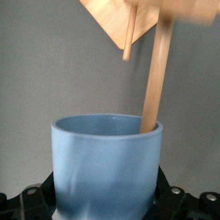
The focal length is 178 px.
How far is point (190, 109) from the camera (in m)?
0.512
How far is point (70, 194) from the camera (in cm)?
10.2
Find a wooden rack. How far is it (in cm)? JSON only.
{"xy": [152, 18], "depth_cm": 37.3}
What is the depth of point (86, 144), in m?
0.092
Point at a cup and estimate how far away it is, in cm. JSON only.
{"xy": [106, 169], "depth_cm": 9.4}
